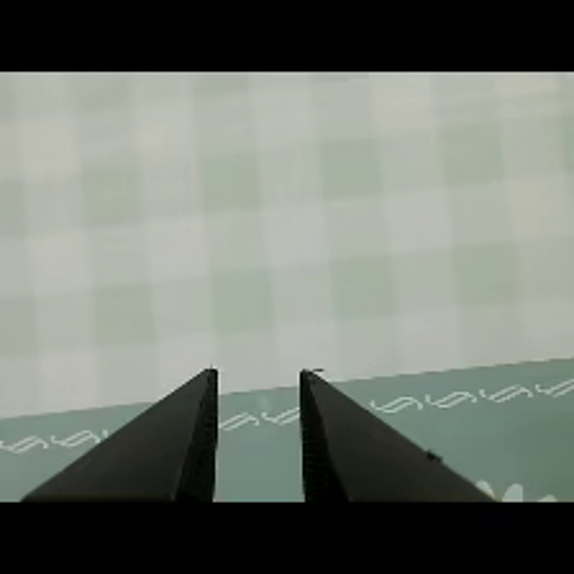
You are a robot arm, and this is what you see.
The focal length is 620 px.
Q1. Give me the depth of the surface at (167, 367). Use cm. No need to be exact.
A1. about 40 cm

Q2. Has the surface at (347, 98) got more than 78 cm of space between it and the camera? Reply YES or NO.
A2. NO

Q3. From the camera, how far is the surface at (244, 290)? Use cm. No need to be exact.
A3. about 40 cm

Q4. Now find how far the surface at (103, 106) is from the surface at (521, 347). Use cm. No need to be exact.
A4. about 31 cm

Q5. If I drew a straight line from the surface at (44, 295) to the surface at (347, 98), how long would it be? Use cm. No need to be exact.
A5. about 24 cm

